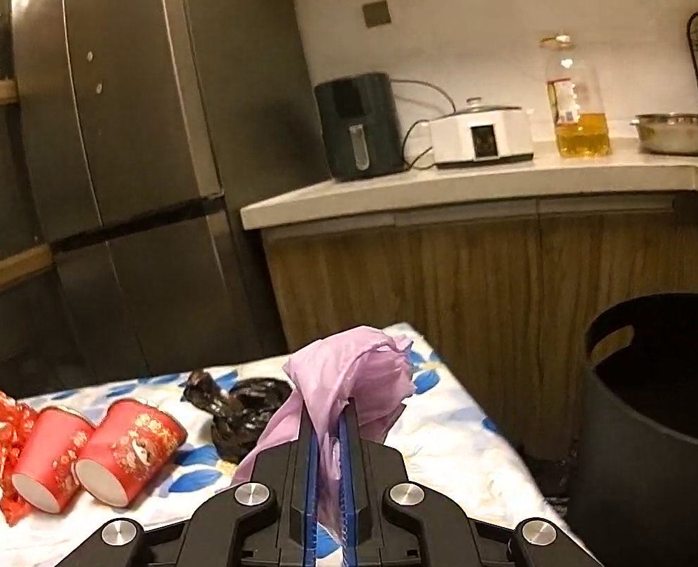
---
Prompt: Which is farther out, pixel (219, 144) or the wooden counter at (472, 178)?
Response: Pixel (219, 144), I'd say.

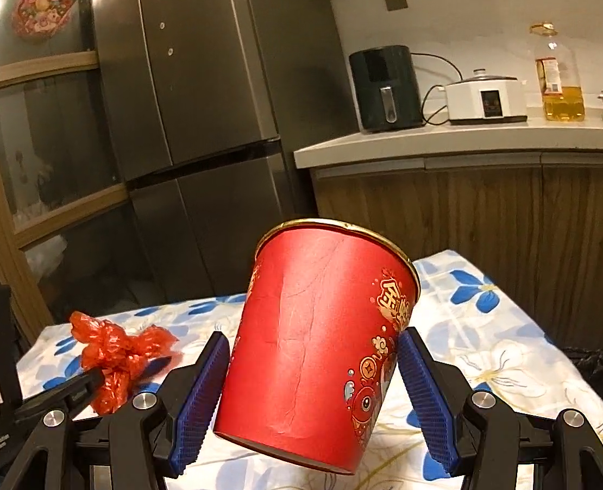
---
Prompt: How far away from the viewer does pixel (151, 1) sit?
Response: Looks like 74.4cm.

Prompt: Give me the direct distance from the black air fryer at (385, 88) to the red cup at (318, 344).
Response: Close to 104.7cm.

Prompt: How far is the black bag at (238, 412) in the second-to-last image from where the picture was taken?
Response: About 32.4cm.

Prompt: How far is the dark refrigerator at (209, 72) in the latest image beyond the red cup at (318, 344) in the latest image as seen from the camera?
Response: Looks like 67.0cm.

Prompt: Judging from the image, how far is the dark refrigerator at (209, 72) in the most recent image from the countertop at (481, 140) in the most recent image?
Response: About 69.6cm, straight-line.

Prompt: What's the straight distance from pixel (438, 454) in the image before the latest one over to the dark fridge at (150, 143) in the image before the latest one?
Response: My estimate is 85.4cm.

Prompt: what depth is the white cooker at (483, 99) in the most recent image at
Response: It's roughly 78.5cm from the lens.

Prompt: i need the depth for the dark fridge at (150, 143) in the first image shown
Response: 83.4cm or so.

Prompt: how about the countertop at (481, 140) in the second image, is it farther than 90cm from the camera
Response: No

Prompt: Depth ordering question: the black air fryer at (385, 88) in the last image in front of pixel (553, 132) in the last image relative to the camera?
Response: No

